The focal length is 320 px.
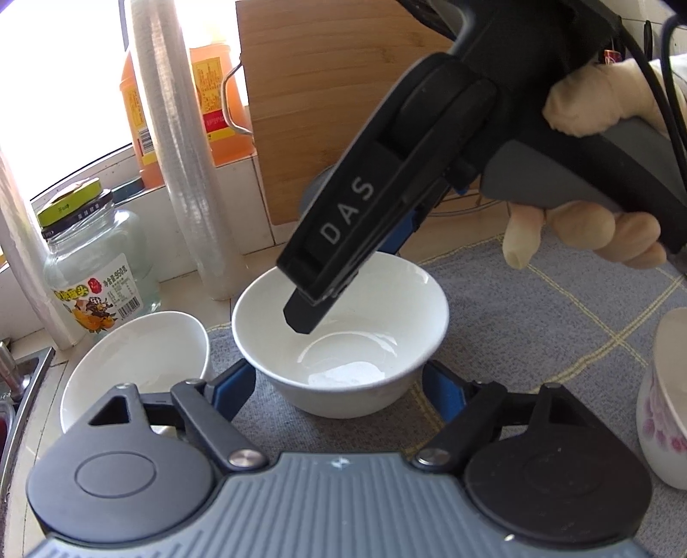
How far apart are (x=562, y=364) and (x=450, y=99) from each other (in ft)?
0.576

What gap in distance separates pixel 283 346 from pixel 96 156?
0.450 m

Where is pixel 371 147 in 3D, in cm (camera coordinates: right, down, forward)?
(0.7, -3.3, 6.9)

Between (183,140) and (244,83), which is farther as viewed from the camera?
(244,83)

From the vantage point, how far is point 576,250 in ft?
0.839

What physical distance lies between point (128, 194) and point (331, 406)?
32.0 cm

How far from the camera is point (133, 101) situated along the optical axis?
24.2 centimetres

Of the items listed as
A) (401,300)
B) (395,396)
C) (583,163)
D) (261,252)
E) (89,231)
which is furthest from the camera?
(261,252)

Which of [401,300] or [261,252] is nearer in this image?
[401,300]

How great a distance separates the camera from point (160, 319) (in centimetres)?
18.0

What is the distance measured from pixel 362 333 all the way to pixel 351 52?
0.829ft

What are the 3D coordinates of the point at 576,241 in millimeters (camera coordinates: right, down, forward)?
(90, -17, 96)

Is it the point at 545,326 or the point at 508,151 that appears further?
the point at 545,326

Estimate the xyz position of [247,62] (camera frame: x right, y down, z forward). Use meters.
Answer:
(-0.084, -0.205, 0.230)

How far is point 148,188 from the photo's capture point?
30.2 centimetres

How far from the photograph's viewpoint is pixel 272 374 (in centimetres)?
11.7

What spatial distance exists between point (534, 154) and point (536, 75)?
28 millimetres

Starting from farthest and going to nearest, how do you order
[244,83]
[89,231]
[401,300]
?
[244,83], [89,231], [401,300]

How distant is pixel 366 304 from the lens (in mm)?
192

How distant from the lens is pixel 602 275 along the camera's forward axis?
0.714ft

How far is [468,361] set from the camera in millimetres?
181

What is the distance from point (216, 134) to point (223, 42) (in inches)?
4.24

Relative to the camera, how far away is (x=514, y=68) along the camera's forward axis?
0.060m
